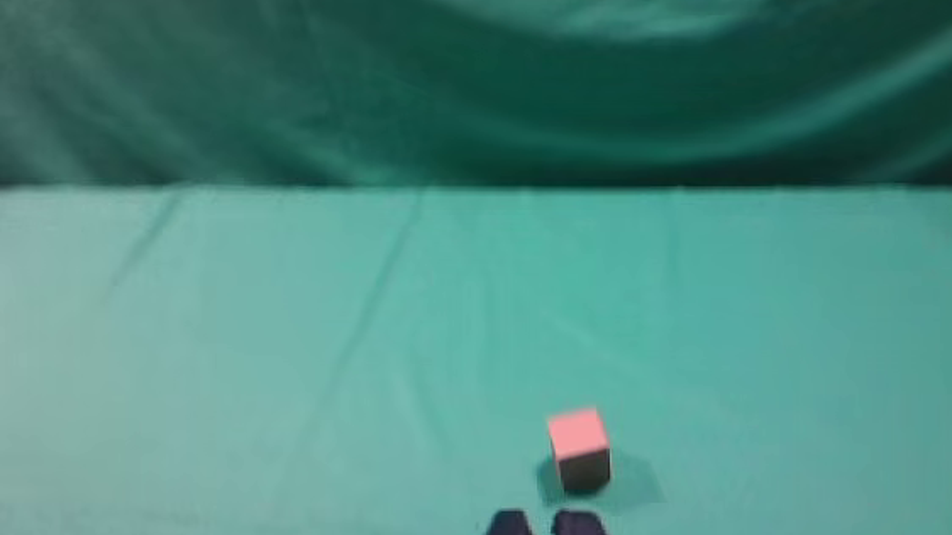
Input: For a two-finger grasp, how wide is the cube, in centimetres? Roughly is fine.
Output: 3 cm
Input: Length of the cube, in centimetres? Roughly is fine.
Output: 5 cm
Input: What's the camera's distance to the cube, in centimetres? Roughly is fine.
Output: 46 cm
